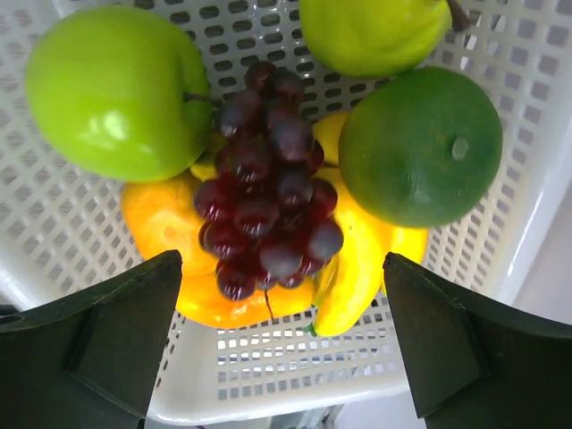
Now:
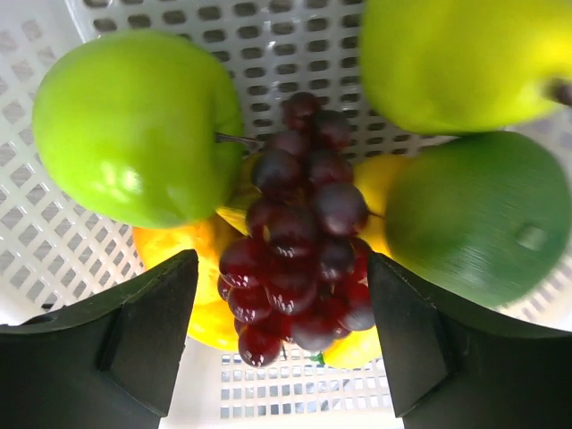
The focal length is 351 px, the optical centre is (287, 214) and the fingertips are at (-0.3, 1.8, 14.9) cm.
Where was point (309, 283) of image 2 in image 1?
[272, 209]
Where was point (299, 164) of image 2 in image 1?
[257, 112]
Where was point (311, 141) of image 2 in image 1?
[268, 98]
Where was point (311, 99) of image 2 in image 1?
[268, 65]
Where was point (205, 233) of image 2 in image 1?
[183, 194]
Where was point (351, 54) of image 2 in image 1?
[298, 25]
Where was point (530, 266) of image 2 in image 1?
[466, 176]
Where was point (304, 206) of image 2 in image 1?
[262, 142]
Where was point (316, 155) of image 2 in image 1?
[271, 102]
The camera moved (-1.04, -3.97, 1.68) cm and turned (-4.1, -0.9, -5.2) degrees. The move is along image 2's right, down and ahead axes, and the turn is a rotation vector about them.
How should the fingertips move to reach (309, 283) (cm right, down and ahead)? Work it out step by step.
Match in image 1: (272, 209)
Lens distortion: small
Without the rotation = (272, 209) rotated by (4.1, 0.9, 5.2) degrees = (279, 183)
Shift in y = 183 - 283 = -100 px
Pixels from centre = 183 - 214 = -31 px
Depth = (focal length * move down - pixels from centre * move ahead) / shift = (351 * (-3.97) - (-31) * 1.68) / (-100) = (-1393.47 - (-52.08)) / (-100) = -1341.39 / (-100) = 13.4 cm
Right of the camera = (x - centre x) * depth / focal length = (309 - 287) * 13.4 / 351 = 0.8 cm
Down from the camera = (y - centre y) * depth / focal length = (283 - 214) * 13.4 / 351 = 2.6 cm
From the fingertips = (right, down, depth) - fingertips = (0.8, 2.6, 13.4) - (-0.3, 1.8, 14.9) = (1.1, 0.8, -1.5) cm
Between the fingers? yes
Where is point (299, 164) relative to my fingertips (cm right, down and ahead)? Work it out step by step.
Match in image 1: (257, 112)
Lens distortion: small
Without the rotation = (257, 112) rotated by (4.1, 0.9, 5.2) degrees = (273, 82)
Shift in y = 82 - 164 = -82 px
Pixels from centre = 82 - 214 = -132 px
Depth = (focal length * move down - pixels from centre * move ahead) / shift = (351 * (-3.97) - (-132) * 1.68) / (-82) = (-1393.47 - (-221.76)) / (-82) = -1171.71 / (-82) = 14.3 cm
Right of the camera = (x - centre x) * depth / focal length = (299 - 287) * 14.3 / 351 = 0.5 cm
Down from the camera = (y - centre y) * depth / focal length = (164 - 214) * 14.3 / 351 = -2.0 cm
From the fingertips = (right, down, depth) - fingertips = (0.5, -2.0, 14.3) - (-0.3, 1.8, 14.9) = (0.8, -3.8, -0.6) cm
Between the fingers? no
